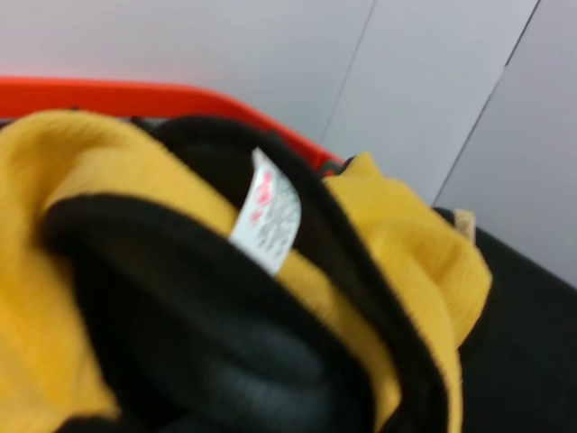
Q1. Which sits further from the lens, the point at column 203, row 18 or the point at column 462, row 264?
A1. the point at column 203, row 18

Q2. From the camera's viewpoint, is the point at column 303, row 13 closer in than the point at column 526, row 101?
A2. yes

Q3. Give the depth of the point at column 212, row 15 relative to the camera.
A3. 0.392 metres

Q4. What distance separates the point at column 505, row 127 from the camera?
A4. 0.815 metres

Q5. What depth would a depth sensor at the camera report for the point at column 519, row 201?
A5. 0.831 metres

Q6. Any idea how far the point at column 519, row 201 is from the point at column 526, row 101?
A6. 0.147 metres

